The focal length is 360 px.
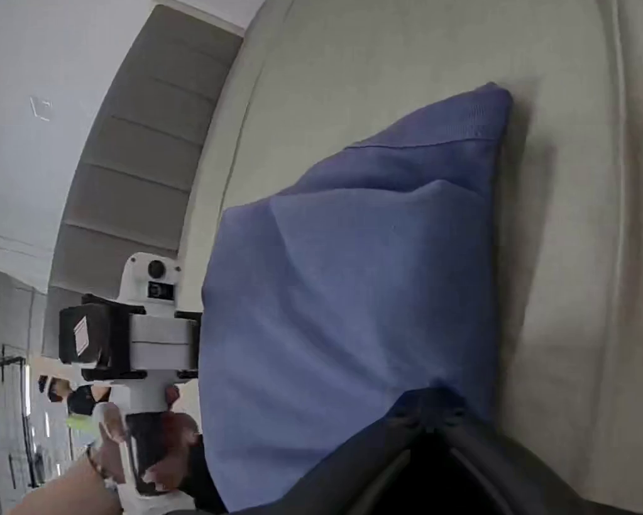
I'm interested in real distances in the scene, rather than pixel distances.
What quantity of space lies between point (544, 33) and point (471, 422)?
0.139 m

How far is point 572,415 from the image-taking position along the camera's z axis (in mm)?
73

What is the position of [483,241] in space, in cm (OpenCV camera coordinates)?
(5.2, -0.5, 10.8)

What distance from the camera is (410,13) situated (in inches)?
7.31

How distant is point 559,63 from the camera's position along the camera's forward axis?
0.304 feet

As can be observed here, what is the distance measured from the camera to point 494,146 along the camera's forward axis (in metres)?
0.110

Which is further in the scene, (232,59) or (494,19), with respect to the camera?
(232,59)

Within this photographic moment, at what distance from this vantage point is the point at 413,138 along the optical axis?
12.9 cm

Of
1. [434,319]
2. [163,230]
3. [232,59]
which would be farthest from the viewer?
[232,59]

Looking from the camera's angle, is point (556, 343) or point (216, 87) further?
point (216, 87)

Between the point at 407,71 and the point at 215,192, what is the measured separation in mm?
447

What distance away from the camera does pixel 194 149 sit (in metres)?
1.014

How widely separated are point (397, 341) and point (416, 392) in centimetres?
1.8

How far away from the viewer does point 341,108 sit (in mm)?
231

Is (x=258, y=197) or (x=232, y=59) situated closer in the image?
(x=258, y=197)

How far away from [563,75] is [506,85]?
25 mm

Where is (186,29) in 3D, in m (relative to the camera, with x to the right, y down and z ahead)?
(-0.521, -0.761, 1.049)

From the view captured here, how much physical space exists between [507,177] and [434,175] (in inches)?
1.04

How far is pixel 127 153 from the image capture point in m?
0.918

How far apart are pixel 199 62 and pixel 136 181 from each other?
45.5cm

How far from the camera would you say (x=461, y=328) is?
0.105 meters

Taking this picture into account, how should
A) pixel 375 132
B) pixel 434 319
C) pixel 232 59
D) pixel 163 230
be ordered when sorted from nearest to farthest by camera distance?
1. pixel 434 319
2. pixel 375 132
3. pixel 163 230
4. pixel 232 59

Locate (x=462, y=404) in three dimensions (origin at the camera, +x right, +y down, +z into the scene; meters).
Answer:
(0.037, 0.042, 0.089)
